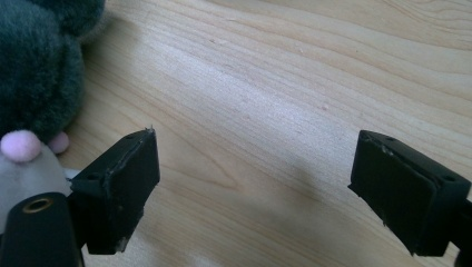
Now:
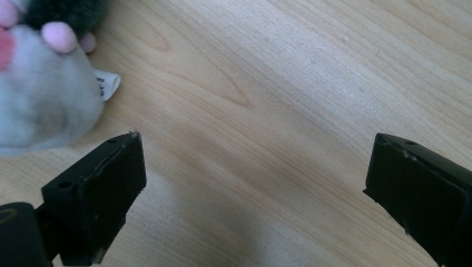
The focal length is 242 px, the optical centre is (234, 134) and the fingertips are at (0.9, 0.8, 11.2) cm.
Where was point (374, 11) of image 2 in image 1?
[347, 78]
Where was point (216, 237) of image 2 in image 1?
out of view
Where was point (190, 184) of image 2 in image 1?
out of view
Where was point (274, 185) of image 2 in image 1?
out of view
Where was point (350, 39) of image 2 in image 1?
[330, 107]
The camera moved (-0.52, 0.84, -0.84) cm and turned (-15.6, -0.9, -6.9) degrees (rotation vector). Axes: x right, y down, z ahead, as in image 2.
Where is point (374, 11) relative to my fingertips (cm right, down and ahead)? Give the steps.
Same point in image 1: (347, 78)
Lens distortion: small
Without the rotation = (347, 78) rotated by (15.6, 0.9, 6.9) degrees = (374, 18)
Parallax in y = 18 - 11 = 7 px, too small to triangulate
Depth by eye ~ 12.6 cm
Right of the camera = (x - centre x) * depth / focal length = (374 - 234) * 12.6 / 242 = 7.3 cm
Down from the camera = (y - centre y) * depth / focal length = (11 - 134) * 12.6 / 242 = -6.4 cm
From the fingertips = (right, down, depth) - fingertips = (7.3, -6.4, 12.6) - (0.9, 0.8, 11.2) = (6.4, -7.2, 1.4) cm
Between the fingers? no
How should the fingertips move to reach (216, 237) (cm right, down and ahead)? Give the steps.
Same point in image 1: out of view, so can't triangulate
Depth by eye ~ 12.7 cm
Right of the camera = (x - centre x) * depth / focal length = (216 - 234) * 12.7 / 242 = -0.9 cm
Down from the camera = (y - centre y) * depth / focal length = (237 - 134) * 12.7 / 242 = 5.4 cm
From the fingertips = (right, down, depth) - fingertips = (-0.9, 5.4, 12.7) - (0.9, 0.8, 11.2) = (-1.8, 4.6, 1.5) cm
Between the fingers? no
